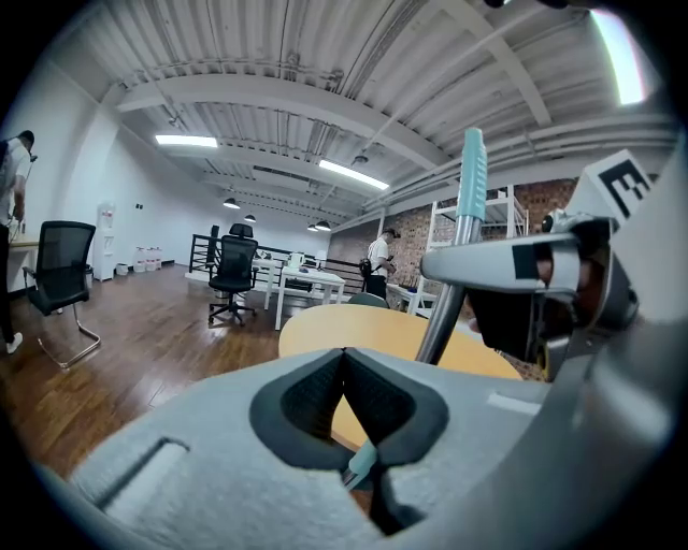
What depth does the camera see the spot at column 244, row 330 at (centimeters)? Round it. 163 cm.
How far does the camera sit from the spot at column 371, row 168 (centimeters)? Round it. 283 cm.
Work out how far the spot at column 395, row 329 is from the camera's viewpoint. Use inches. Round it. 30 in.
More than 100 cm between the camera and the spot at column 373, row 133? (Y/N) Y.
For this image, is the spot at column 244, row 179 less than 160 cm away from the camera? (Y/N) N.
